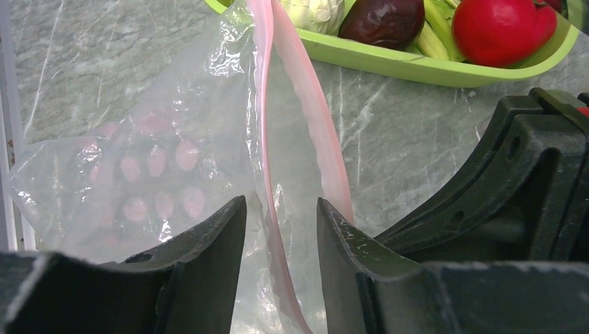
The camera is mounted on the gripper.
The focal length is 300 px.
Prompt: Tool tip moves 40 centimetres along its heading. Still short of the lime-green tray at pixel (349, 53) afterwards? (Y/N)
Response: N

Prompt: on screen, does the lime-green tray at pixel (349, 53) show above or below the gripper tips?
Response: above

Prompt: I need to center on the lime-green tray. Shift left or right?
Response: right

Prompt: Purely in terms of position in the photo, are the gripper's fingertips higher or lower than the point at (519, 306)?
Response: higher

